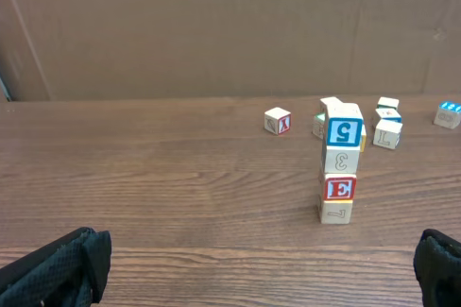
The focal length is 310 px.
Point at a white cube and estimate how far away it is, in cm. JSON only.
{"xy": [389, 103], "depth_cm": 49.7}
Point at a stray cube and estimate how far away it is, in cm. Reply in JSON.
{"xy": [451, 110], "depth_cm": 47.0}
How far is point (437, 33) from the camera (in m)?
0.551
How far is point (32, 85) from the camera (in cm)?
66.2
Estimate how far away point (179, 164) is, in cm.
42.3
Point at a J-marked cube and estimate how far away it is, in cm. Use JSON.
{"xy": [276, 116], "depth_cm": 47.2}
